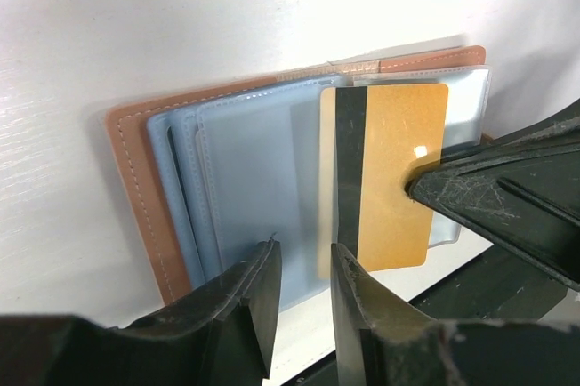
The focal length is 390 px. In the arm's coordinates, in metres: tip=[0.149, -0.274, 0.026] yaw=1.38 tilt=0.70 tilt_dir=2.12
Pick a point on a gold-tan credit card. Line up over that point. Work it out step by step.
Gold-tan credit card: pixel (396, 166)
Going straight down, the gripper lands at: (284, 232)
Gap right in the picture ≈ 0.047 m
Gap up in the picture ≈ 0.024 m
Picture right, in the arm's axes = (cos(yaw), sin(yaw)) = (cos(1.38), sin(1.38)) = (0.190, 0.982)
Picture up, in the arm's axes = (-sin(yaw), cos(yaw)) = (-0.982, 0.190)
Move = gap right · picture right + gap up · picture up = 0.047 · (0.190, 0.982) + 0.024 · (-0.982, 0.190) = (-0.015, 0.051) m
Target = tip + move = (0.149, -0.274) + (-0.015, 0.051) = (0.134, -0.223) m
Distance to move = √((-0.015)² + 0.051²) = 0.053 m
Lined up to begin with (within 0.02 m)? 0.053 ≥ 0.02, so no
